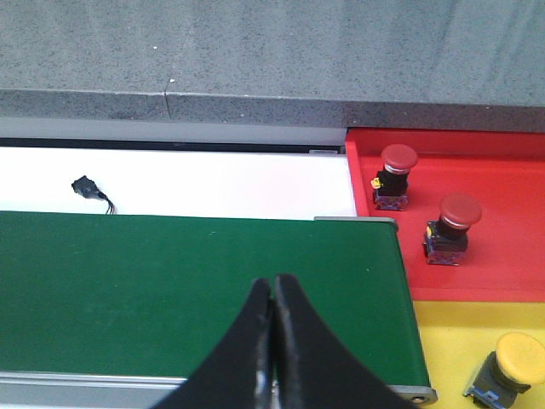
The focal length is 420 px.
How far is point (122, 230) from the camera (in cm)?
38.2
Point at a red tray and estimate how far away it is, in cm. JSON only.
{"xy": [492, 166], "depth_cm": 53.6}
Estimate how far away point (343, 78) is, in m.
0.514
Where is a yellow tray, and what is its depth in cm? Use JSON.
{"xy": [461, 332], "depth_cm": 38.4}
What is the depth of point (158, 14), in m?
0.629
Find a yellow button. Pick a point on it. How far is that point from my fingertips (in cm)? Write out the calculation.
Where the fingertips would meet: pixel (277, 308), depth: about 11.7 cm
Yellow button: pixel (519, 353), depth: about 29.8 cm
Ahead = object depth - fingertip depth = 29.8 - 11.7 = 18.1 cm
Right of the fingertips: about 17.3 cm
Down from the fingertips: about 8.0 cm
Total distance = sqrt(ahead^2 + right^2 + down^2) = sqrt(18.1^2 + 17.3^2 + 8.0^2) = 26.3 cm
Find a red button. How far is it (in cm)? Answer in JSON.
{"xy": [461, 209], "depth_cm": 39.2}
